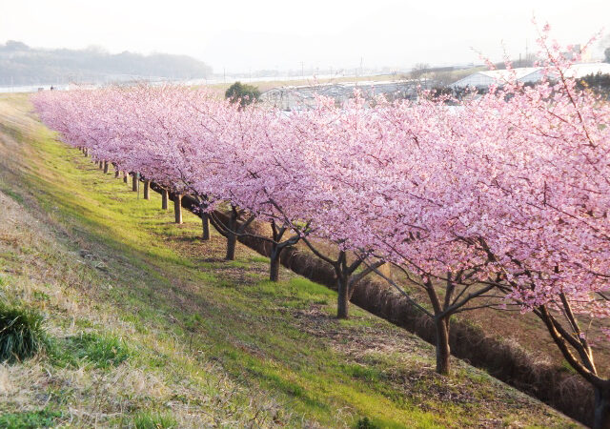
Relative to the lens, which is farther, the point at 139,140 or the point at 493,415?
the point at 139,140

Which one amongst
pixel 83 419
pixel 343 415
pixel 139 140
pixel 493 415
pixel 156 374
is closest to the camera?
pixel 83 419

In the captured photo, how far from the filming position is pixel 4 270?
10.7m

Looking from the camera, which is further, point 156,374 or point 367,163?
point 367,163

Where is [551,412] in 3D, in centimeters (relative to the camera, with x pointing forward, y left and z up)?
(1528, -688, -553)

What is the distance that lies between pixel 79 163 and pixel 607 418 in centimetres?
6445

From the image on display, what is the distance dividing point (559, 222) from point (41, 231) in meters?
14.5

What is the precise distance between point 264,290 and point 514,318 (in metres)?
10.6

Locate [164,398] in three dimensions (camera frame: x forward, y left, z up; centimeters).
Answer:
(711, 183, -240)

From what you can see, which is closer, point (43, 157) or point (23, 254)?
point (23, 254)

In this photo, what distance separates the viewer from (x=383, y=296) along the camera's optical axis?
83.3 feet

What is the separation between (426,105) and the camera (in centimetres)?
2250

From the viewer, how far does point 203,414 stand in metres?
7.15

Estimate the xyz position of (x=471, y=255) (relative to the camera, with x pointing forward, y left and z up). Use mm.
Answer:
(13305, -4046, -985)

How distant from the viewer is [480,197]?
11.7m

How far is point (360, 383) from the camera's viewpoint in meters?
15.6

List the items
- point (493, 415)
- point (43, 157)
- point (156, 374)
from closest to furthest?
point (156, 374)
point (493, 415)
point (43, 157)

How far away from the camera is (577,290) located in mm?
11305

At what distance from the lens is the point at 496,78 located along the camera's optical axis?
12945 mm

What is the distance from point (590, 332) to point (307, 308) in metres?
10.8

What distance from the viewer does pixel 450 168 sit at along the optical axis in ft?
43.5

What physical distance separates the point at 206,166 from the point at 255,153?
18.7ft

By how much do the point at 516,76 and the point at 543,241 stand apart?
4253mm
